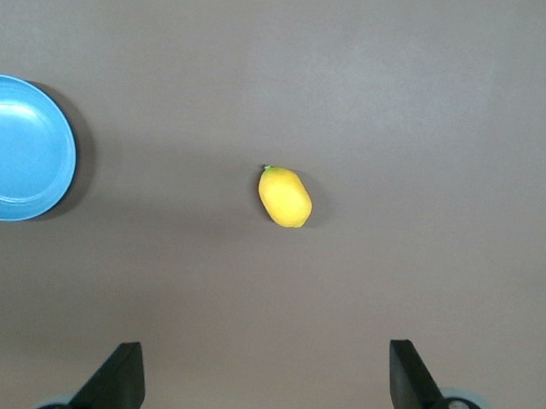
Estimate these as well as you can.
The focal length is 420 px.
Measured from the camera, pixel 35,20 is 22.0 inches away.
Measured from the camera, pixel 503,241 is 23.2 inches away.
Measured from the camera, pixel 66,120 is 23.0 inches away.
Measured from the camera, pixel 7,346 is 26.0 inches away.
